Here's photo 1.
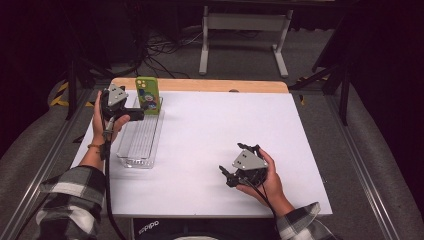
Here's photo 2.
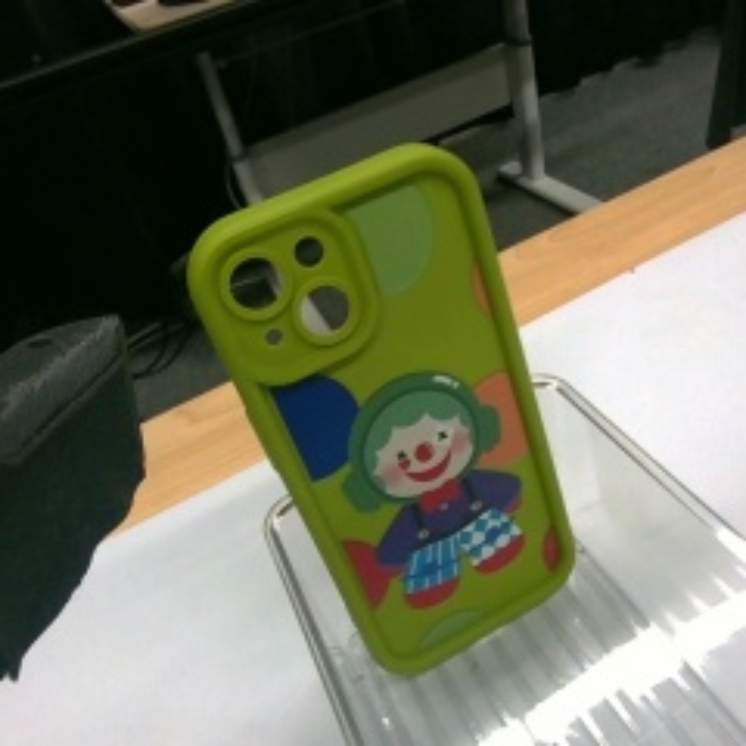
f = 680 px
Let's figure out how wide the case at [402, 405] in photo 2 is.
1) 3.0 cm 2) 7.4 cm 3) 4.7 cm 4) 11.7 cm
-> 2
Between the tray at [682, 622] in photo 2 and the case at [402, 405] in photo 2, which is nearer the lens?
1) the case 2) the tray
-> 1
